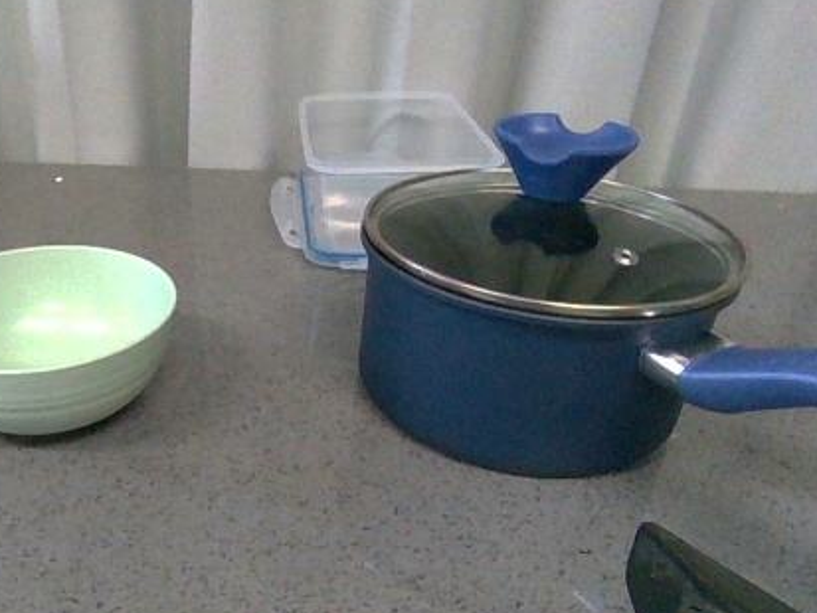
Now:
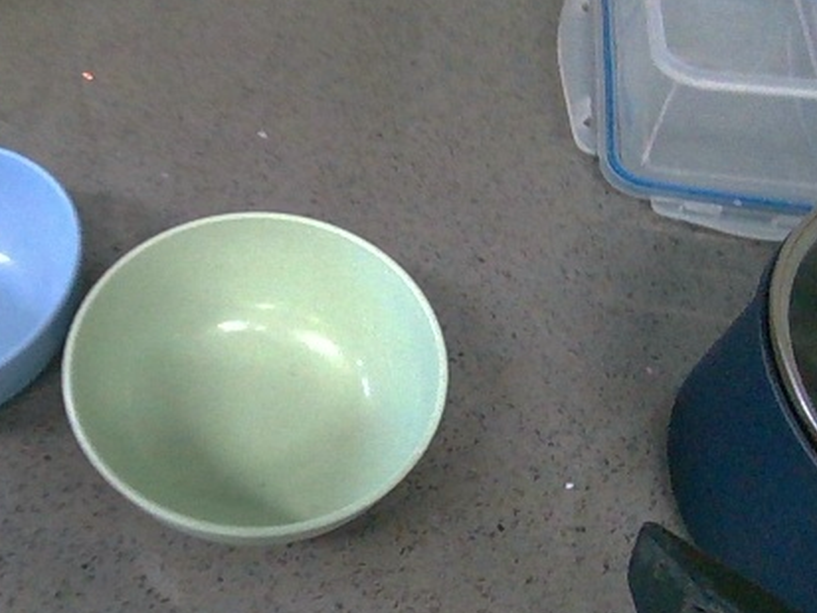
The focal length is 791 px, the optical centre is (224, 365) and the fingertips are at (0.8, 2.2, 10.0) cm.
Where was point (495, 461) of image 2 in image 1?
[238, 395]
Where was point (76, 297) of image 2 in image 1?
out of view
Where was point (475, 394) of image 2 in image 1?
[222, 365]
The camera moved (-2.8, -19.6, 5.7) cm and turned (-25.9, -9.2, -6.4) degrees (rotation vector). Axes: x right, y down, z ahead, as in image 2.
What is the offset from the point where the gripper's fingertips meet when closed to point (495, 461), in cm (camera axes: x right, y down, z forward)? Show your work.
Same point in image 1: (238, 395)
Lens distortion: small
Without the rotation = (238, 395) rotated by (25.9, 9.2, 6.4) degrees = (394, 24)
Disparity in y = 24 - 461 = -437 px
Pixels from centre = 24 - 365 = -341 px
Depth = (focal length * move down - pixels from centre * move ahead) / disparity = (791 * (-19.6) - (-341) * 5.7) / (-437) = (-15503.6 - (-1943.7)) / (-437) = -13559.9 / (-437) = 31.0 cm
Right of the camera = (x - centre x) * depth / focal length = (495 - 224) * 31.0 / 791 = 10.6 cm
Down from the camera = (y - centre y) * depth / focal length = (461 - 365) * 31.0 / 791 = 3.8 cm
Offset = (right, down, depth) - fingertips = (10.6, 3.8, 31.0) - (0.8, 2.2, 10.0) = (9.8, 1.6, 21.0) cm
Between the fingers? no
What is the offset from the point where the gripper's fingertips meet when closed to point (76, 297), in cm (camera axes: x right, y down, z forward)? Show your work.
Same point in image 1: out of view, so can't triangulate
Estimated depth ≈ 30.5 cm
Right of the camera = (x - centre x) * depth / focal length = (76 - 224) * 30.5 / 791 = -5.7 cm
Down from the camera = (y - centre y) * depth / focal length = (297 - 365) * 30.5 / 791 = -2.6 cm
Offset = (right, down, depth) - fingertips = (-5.7, -2.6, 30.5) - (0.8, 2.2, 10.0) = (-6.5, -4.8, 20.5) cm
Between the fingers? no
